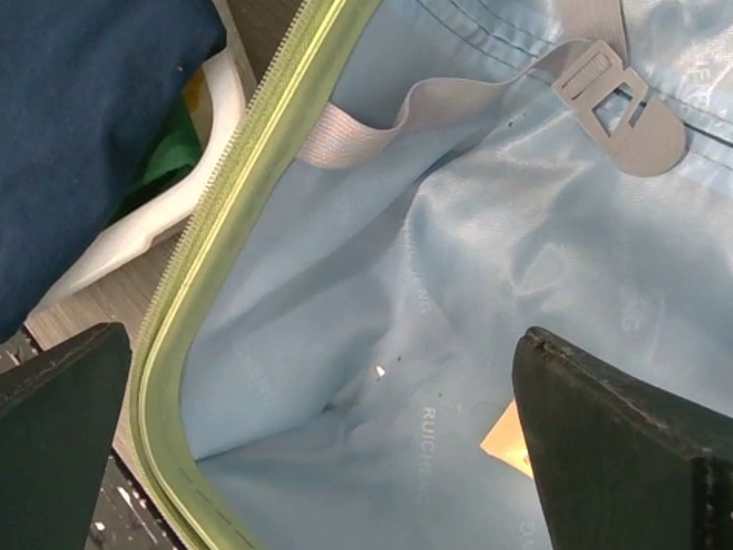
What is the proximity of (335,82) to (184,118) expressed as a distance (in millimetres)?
67

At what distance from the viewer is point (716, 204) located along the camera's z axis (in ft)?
0.885

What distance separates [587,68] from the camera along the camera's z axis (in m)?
0.278

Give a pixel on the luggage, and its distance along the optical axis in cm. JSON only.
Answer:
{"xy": [670, 298], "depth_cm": 26.5}

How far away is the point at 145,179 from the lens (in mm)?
263

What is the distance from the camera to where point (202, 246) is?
0.229 m

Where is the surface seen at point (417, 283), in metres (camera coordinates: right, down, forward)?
(0.023, 0.004, 0.307)

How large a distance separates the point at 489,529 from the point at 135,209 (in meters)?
0.202

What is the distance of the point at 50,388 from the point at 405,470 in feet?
0.742

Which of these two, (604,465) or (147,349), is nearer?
(604,465)

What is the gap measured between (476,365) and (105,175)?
0.582ft

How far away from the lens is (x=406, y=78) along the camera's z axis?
25.8 cm

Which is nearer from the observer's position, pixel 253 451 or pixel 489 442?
pixel 253 451

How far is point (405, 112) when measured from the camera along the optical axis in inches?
9.76

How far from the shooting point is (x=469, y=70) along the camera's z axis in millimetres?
284

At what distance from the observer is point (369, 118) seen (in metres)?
0.251

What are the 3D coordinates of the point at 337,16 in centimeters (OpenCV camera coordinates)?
(-1.0, -8.3, 21.2)

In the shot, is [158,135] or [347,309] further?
[347,309]
